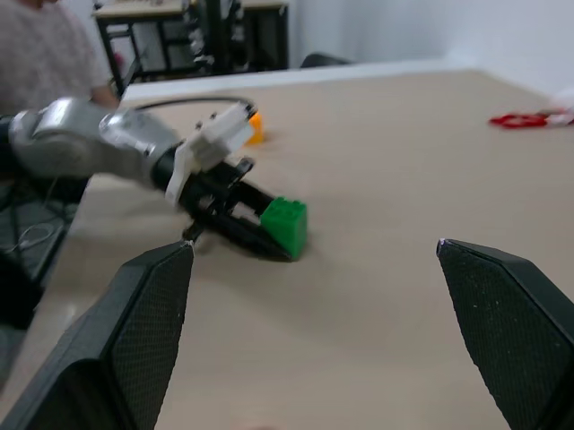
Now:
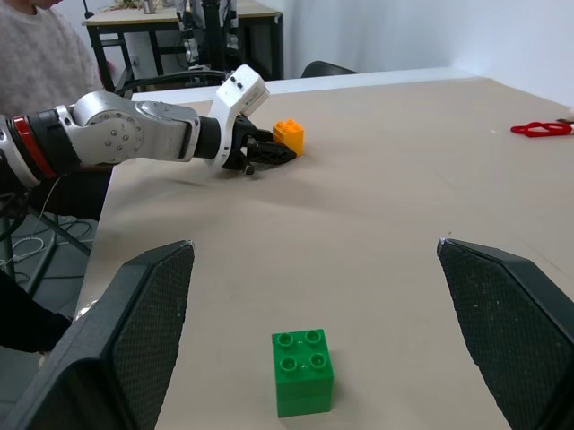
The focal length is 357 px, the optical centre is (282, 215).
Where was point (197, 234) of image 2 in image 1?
[167, 217]
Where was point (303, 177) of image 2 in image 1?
[275, 166]
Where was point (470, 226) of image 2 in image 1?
[424, 213]
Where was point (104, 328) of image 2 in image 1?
on the gripper
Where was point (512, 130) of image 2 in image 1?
[490, 122]
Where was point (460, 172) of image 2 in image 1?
[428, 162]
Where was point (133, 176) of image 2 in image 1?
hidden
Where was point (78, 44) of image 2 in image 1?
[82, 37]
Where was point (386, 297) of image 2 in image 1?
[328, 276]
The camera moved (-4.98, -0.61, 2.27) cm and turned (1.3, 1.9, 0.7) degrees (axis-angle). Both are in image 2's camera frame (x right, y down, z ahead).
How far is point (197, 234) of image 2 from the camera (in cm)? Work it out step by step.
Same point in image 1: (167, 217)
Lens distortion: small
Corrected for the turn = (167, 217) rotated by (-1.3, -1.9, -0.7) degrees = (154, 227)
Shift in x = 154 - 197 = -43 px
Pixels from centre = 154 - 282 = -128 px
Depth = (focal length × move right - pixels from centre × move ahead) / shift = (357 × (-4.98) - (-128) × 2.27) / (-43) = (-1777.86 - (-290.56)) / (-43) = -1487.3 / (-43) = 34.6 cm
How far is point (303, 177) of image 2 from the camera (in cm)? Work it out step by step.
Same point in image 1: (275, 166)
Lens distortion: small
Corrected for the turn = (275, 166) rotated by (-1.3, -1.9, -0.7) degrees = (263, 174)
Shift in x = 263 - 303 = -40 px
Pixels from centre = 263 - 282 = -19 px
Depth = (focal length × move right - pixels from centre × move ahead) / shift = (357 × (-4.98) - (-19) × 2.27) / (-40) = (-1777.86 - (-43.13)) / (-40) = -1734.73 / (-40) = 43.4 cm
